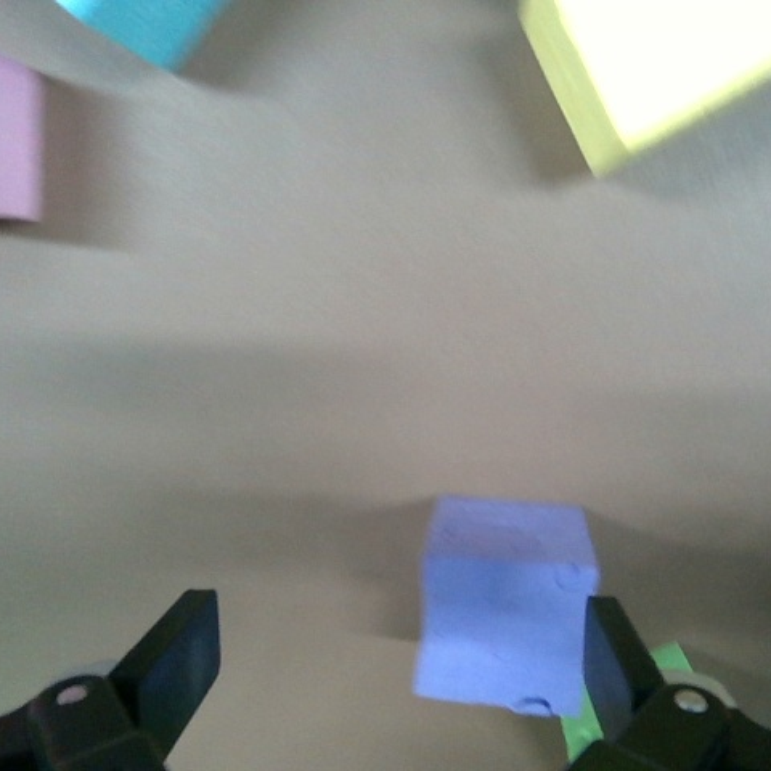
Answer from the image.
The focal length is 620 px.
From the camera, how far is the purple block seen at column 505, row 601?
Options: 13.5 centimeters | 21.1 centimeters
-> 21.1 centimeters
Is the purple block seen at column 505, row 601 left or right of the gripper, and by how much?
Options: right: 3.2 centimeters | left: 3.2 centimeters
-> right: 3.2 centimeters
